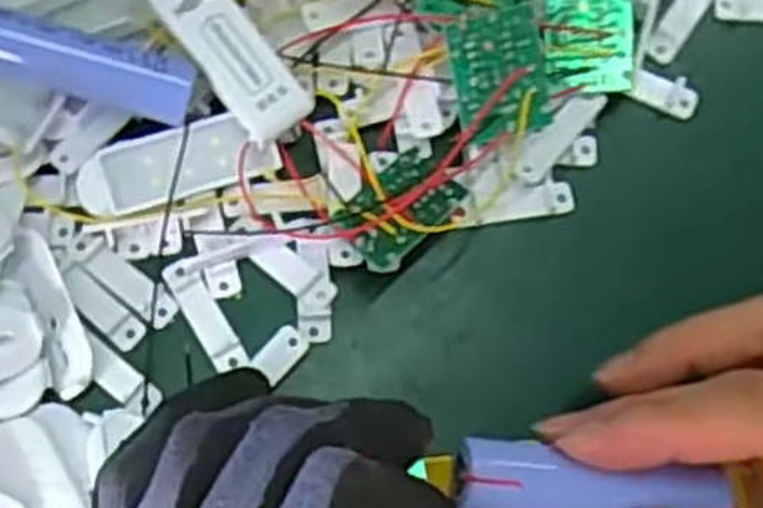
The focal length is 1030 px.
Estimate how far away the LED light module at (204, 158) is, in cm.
29.3
